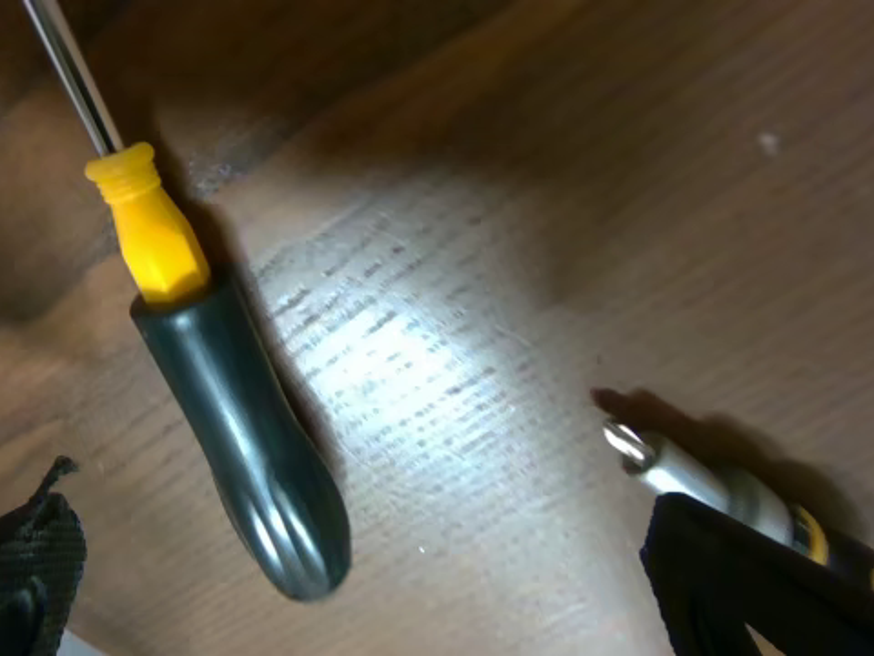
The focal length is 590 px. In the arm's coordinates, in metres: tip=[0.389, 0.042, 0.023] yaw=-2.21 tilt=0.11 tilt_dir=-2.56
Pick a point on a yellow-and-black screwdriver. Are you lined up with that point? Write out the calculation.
Yellow-and-black screwdriver: pixel (192, 317)
Spot straight below the gripper: (341, 412)
Gap right in the picture ≈ -0.025 m
Gap up in the picture ≈ 0.032 m
Picture right, in the arm's axes = (cos(yaw), sin(yaw)) = (cos(-2.21), sin(-2.21)) = (-0.597, -0.803)
Picture up, in the arm's axes = (-sin(yaw), cos(yaw)) = (0.803, -0.597)
Move = gap right × picture right + gap up × picture up = -0.025 × (-0.597, -0.803) + 0.032 × (0.803, -0.597) = (0.041, 0.001) m
Target = tip + move = (0.389, 0.042) + (0.041, 0.001) = (0.430, 0.043) m
Length of the move = √(0.041² + 0.001²) = 0.041 m
Lined up (within 0.02 m)? 0.041 ≥ 0.02, so no
